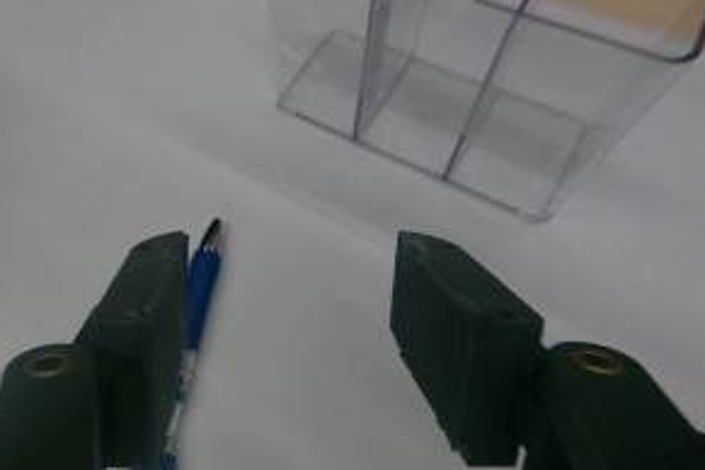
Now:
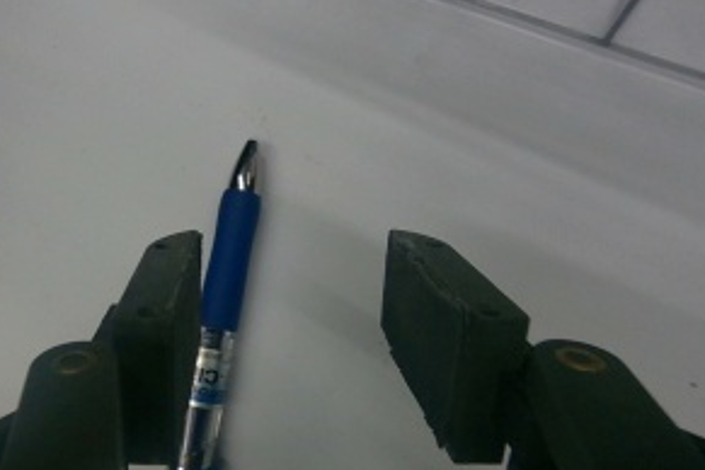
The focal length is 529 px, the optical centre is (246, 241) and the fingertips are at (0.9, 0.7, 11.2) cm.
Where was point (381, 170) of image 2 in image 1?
[307, 248]
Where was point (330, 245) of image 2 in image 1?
[269, 297]
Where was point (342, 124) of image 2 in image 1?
[280, 215]
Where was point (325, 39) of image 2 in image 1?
[270, 158]
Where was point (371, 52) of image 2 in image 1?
[301, 170]
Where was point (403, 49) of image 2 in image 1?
[322, 170]
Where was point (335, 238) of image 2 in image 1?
[273, 292]
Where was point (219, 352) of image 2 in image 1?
[185, 362]
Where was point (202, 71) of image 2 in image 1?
[182, 168]
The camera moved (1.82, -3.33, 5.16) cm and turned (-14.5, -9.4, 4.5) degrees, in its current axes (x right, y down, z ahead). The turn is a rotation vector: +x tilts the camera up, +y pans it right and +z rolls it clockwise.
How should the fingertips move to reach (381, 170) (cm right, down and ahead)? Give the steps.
Same point in image 1: (307, 248)
Lens distortion: small
Without the rotation = (307, 248) rotated by (14.5, 9.4, -4.5) degrees = (396, 101)
Disparity in y = 101 - 170 = -69 px
Pixels from centre = 101 - 241 = -140 px
Depth = (focal length · move down - pixels from centre · move ahead) / disparity = (529 · (-3.33) - (-140) · 5.16) / (-69) = (-1761.57 - (-722.4)) / (-69) = -1039.17 / (-69) = 15.1 cm
Right of the camera = (x - centre x) · depth / focal length = (381 - 246) · 15.1 / 529 = 3.9 cm
Down from the camera = (y - centre y) · depth / focal length = (170 - 241) · 15.1 / 529 = -2.0 cm
Offset = (right, down, depth) - fingertips = (3.9, -2.0, 15.1) - (0.9, 0.7, 11.2) = (3.0, -2.7, 3.9) cm
Between the fingers? no
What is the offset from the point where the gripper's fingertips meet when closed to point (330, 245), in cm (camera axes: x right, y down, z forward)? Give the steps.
Same point in image 1: (269, 297)
Lens distortion: small
Without the rotation = (269, 297) rotated by (14.5, 9.4, -4.5) degrees = (357, 156)
Disparity in y = 156 - 245 = -89 px
Pixels from centre = 156 - 241 = -85 px
Depth = (focal length · move down - pixels from centre · move ahead) / disparity = (529 · (-3.33) - (-85) · 5.16) / (-89) = (-1761.57 - (-438.6)) / (-89) = -1322.97 / (-89) = 14.9 cm
Right of the camera = (x - centre x) · depth / focal length = (330 - 246) · 14.9 / 529 = 2.4 cm
Down from the camera = (y - centre y) · depth / focal length = (245 - 241) · 14.9 / 529 = 0.1 cm
Offset = (right, down, depth) - fingertips = (2.4, 0.1, 14.9) - (0.9, 0.7, 11.2) = (1.5, -0.6, 3.7) cm
Between the fingers? no
